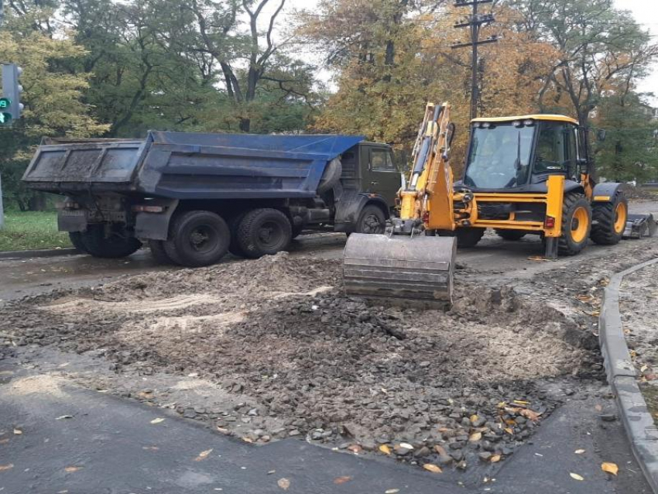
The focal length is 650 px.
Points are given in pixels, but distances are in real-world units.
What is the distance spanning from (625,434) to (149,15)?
31072mm

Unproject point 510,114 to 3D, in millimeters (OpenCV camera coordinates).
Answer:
(7994, -5846, 28781)

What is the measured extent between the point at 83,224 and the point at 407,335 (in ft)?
25.2

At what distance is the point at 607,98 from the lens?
39.8 m

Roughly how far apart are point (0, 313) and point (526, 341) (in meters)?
5.62

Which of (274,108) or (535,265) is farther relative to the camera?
(274,108)

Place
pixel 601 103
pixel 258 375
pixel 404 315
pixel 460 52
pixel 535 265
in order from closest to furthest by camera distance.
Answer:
pixel 258 375 → pixel 404 315 → pixel 535 265 → pixel 460 52 → pixel 601 103

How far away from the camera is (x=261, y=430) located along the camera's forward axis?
4152 mm

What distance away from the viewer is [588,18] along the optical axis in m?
35.5

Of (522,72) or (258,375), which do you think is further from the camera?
(522,72)

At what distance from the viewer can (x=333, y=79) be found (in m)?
29.3

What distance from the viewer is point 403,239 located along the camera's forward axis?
24.0 feet

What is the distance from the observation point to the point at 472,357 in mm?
5707

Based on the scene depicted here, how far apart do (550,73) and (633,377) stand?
32.6m

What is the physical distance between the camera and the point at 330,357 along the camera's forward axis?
5547 mm

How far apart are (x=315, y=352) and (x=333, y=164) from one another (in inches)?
322

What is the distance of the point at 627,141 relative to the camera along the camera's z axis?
39.9 meters

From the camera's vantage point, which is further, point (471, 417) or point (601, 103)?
point (601, 103)

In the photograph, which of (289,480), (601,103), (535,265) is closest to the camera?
(289,480)

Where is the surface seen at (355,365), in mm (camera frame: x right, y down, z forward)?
(222, 980, 5426)

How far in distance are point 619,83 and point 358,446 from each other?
139 feet

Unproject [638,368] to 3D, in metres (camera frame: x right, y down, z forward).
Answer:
(2.48, 0.97, 5.23)

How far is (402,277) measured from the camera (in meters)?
7.09
